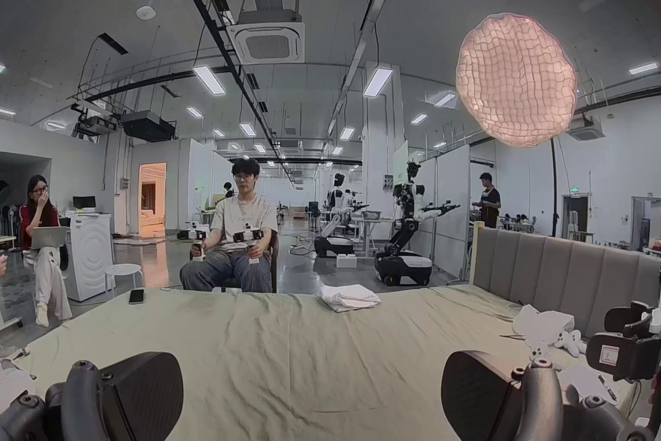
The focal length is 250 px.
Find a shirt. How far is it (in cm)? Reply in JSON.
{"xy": [232, 216], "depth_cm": 151.0}
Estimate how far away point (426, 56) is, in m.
4.83
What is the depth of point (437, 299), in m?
1.09
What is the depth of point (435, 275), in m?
3.19
